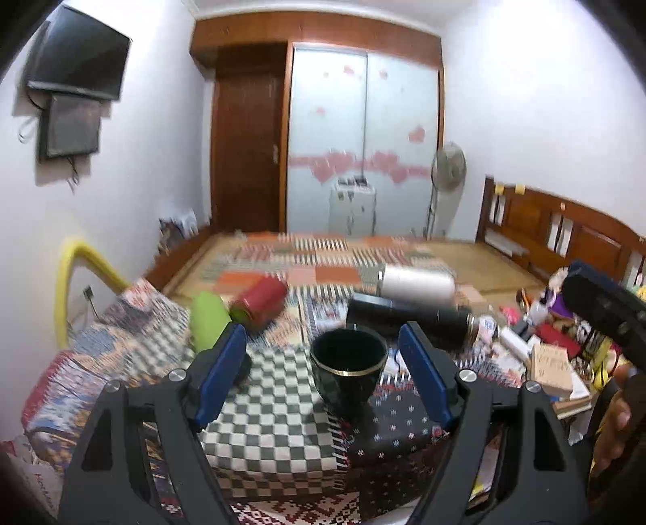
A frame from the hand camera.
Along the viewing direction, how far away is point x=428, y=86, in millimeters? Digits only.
1877
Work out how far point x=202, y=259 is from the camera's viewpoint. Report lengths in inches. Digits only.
43.5
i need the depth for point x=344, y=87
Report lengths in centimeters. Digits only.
188.1
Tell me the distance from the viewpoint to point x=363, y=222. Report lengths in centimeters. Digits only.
196.2
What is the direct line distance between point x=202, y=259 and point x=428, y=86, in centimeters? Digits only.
251.5
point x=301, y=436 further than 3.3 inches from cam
Yes
